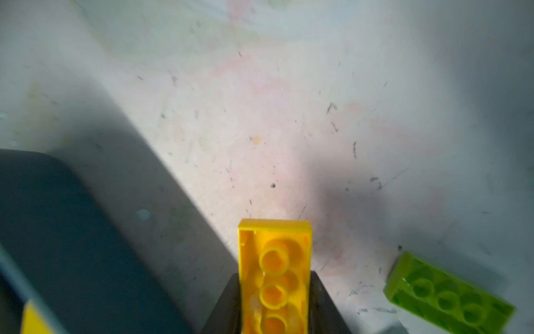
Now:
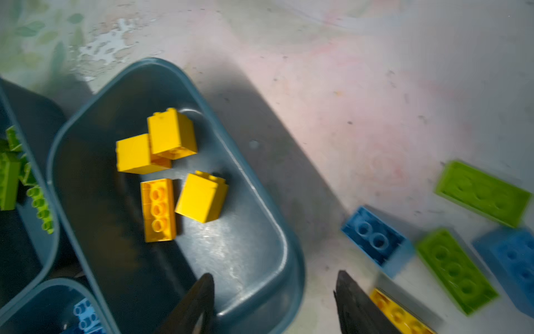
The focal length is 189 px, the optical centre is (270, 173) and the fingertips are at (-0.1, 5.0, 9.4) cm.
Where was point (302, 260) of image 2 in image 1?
out of view
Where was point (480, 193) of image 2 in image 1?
[444, 299]
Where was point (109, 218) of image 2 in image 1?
out of view
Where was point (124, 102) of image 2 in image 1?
out of view
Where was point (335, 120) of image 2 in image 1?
[252, 181]
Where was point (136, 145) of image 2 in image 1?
out of view
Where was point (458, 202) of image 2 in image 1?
[413, 310]
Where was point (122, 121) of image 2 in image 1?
out of view
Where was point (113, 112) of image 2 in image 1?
out of view
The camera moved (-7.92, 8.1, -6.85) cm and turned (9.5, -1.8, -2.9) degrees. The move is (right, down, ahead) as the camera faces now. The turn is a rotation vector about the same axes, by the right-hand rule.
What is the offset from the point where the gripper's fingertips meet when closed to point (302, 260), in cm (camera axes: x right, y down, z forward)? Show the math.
In image 1: out of view, so can't triangulate
Depth by eye ≈ 13.7 cm
Right of the camera ≈ 2.3 cm
Down from the camera ≈ 5.9 cm
From the fingertips = (right, down, depth) − fingertips = (2.3, 5.9, 13.7) − (-0.1, 5.0, 9.4) = (2.4, 0.9, 4.3) cm
Between the fingers? no
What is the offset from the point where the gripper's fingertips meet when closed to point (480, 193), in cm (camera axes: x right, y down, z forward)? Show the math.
In image 1: (444, 299)
Lens distortion: small
With the camera's turn undone = (444, 299) rotated by (-9.5, 1.8, 2.9) degrees = (474, 367)
Disparity in y = 367 − 193 = 174 px
Pixels from centre = 367 − 173 = 194 px
Depth = (focal length × move down − pixels from centre × move ahead) ÷ disparity = (189 × 8.1 − 194 × (-6.85)) ÷ 174 = (1530.9 − (-1328.9)) ÷ 174 = 2859.8 ÷ 174 = 16.4 cm
Right of the camera ≈ 18.3 cm
Down from the camera ≈ 1.5 cm
From the fingertips = (right, down, depth) − fingertips = (18.3, 1.5, 16.4) − (-0.1, 5.0, 9.4) = (18.4, -3.5, 7.0) cm
Between the fingers? no
